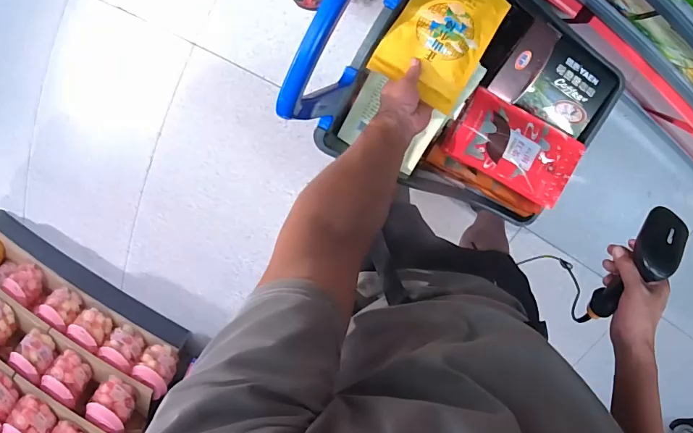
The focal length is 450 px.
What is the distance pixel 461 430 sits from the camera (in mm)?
243

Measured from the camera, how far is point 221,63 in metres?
1.285

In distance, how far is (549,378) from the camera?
31.1 centimetres

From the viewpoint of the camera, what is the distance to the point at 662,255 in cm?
41.6

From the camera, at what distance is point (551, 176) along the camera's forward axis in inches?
29.08

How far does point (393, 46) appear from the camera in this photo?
62.7 cm

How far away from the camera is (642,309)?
1.353 feet

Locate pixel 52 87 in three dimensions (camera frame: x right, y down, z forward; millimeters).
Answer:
(-1078, -475, 1296)

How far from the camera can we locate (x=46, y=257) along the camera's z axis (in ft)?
5.147

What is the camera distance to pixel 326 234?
0.394 m

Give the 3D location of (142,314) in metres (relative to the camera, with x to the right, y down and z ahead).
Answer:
(-0.848, 0.369, 1.649)
